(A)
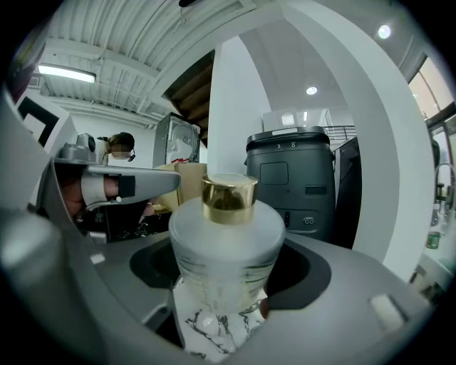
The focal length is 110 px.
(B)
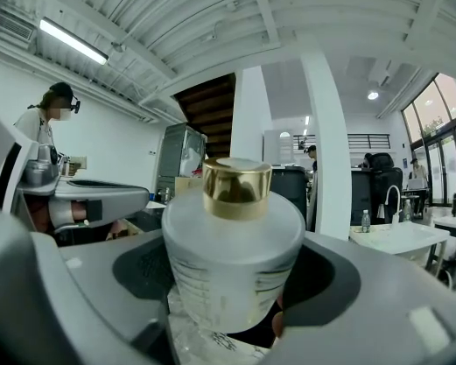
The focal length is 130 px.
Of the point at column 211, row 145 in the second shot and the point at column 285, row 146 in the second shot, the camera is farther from the point at column 211, row 145 in the second shot.
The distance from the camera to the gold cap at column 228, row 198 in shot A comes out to 0.05 m.
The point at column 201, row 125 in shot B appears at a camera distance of 2.56 m.
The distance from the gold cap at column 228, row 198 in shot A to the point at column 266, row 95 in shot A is 3.04 m.
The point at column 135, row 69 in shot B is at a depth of 1.51 m.
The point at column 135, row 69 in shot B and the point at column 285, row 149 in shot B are 2.93 m apart.
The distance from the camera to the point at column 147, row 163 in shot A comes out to 2.48 m.
